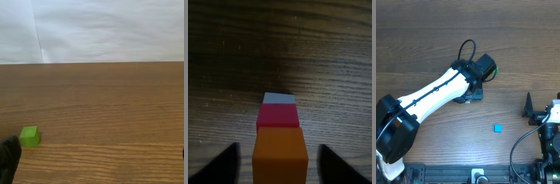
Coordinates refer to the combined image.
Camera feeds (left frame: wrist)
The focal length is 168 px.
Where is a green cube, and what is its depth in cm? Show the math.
Pixel: (30, 136)
Edge pixels: (29, 126), (29, 146)
Span in pixels = 146 - 126 = 20 px
True span: about 3.7 cm
Distance = focal length * true span / span in pixels = 168 * 3.7 / 20 = 31.1 cm
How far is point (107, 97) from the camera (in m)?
0.44
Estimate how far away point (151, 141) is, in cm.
31.3
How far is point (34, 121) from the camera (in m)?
0.37
